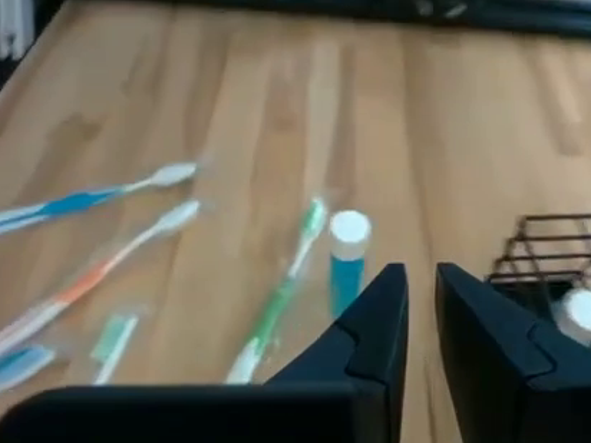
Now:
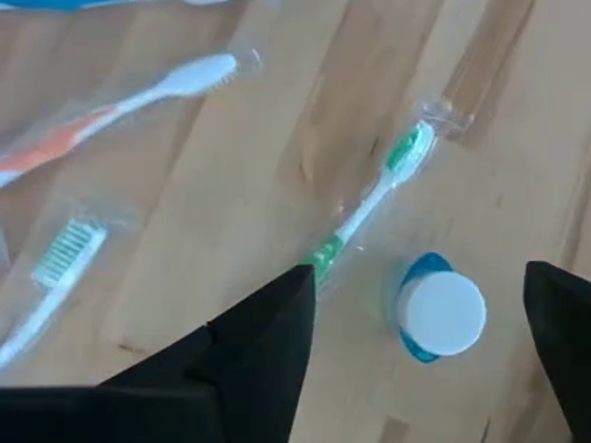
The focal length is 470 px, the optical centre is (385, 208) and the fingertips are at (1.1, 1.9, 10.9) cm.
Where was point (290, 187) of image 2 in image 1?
[250, 260]
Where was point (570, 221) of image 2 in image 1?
[420, 224]
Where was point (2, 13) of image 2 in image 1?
[38, 223]
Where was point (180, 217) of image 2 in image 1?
[183, 297]
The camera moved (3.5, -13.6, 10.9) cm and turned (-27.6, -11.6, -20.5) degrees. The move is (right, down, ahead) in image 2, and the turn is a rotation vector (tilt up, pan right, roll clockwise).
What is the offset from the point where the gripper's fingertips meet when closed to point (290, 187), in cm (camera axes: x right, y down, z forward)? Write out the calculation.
Same point in image 1: (250, 260)
Lens distortion: small
Corrected for the turn = (250, 260) rotated by (27.6, 11.6, 20.5) degrees = (374, -6)
Shift in y = -6 − 187 = -193 px
Pixels from centre = -6 − 208 = -214 px
Depth = (focal length × move down − pixels from centre × move ahead) ÷ shift = (470 × (-13.6) − (-214) × 10.9) ÷ (-193) = (-6392 − (-2332.6)) ÷ (-193) = -4059.4 ÷ (-193) = 21.0 cm
Right of the camera = (x − centre x) × depth ÷ focal length = (290 − 385) × 21.0 ÷ 470 = -4.2 cm
Down from the camera = (y − centre y) × depth ÷ focal length = (187 − 208) × 21.0 ÷ 470 = -0.9 cm
From the fingertips = (right, down, depth) − fingertips = (-4.2, -0.9, 21.0) − (1.1, 1.9, 10.9) = (-5.3, -2.8, 10.1) cm
Between the fingers? no
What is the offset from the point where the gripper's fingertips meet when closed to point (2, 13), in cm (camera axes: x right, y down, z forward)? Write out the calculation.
Same point in image 1: (38, 223)
Lens distortion: small
Corrected for the turn = (38, 223) rotated by (27.6, 11.6, 20.5) degrees = (182, -120)
Shift in x = 182 − 2 = 180 px
Pixels from centre = 182 − 385 = -203 px
Depth = (focal length × move right − pixels from centre × move ahead) ÷ shift = (470 × 3.5 − (-203) × 10.9) ÷ 180 = (1645 − (-2212.7)) ÷ 180 = 3857.7 ÷ 180 = 21.4 cm
Right of the camera ≈ -17.7 cm
Down from the camera ≈ -9.0 cm
From the fingertips = (right, down, depth) − fingertips = (-17.7, -9.0, 21.4) − (1.1, 1.9, 10.9) = (-18.8, -10.9, 10.5) cm
Between the fingers? no
